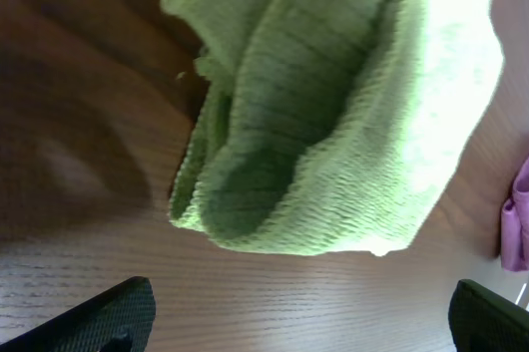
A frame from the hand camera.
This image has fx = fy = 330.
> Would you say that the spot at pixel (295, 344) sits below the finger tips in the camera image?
Yes.
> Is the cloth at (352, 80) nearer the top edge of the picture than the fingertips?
Yes.
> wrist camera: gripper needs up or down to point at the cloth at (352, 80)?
Up.
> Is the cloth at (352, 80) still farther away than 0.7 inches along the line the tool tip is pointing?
Yes.
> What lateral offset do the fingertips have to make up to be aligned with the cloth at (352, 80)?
0.7 inches to the right.
